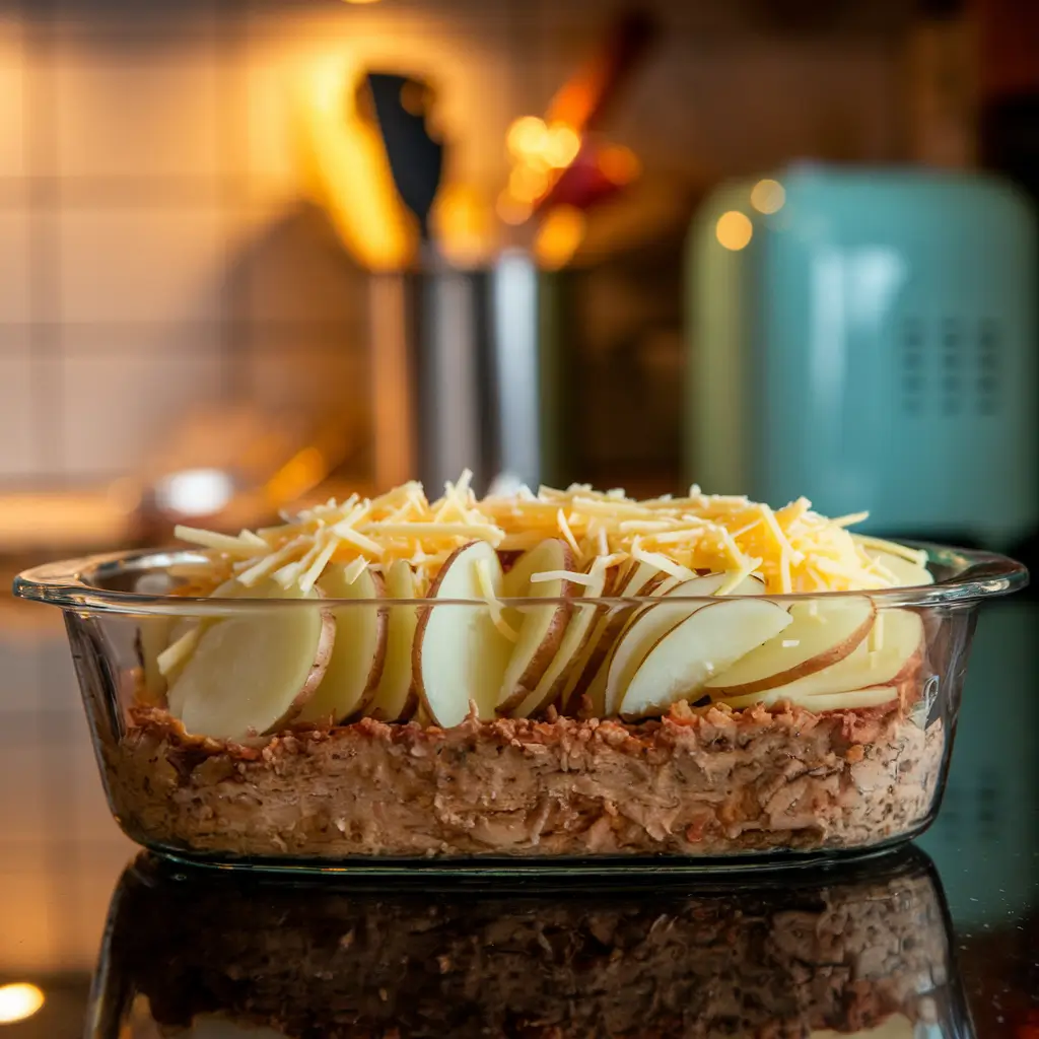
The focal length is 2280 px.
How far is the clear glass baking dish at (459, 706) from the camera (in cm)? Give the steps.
Edge pixels: (12, 585), (1026, 579)
True size ~ 34.5 cm
Apparent size = sqrt((1026 - 12)**2 + (585 - 579)**2) = 1014 px
Distance from the camera = focal length * true size / apparent size = 2280 * 34.5 / 1014 = 77.6 cm
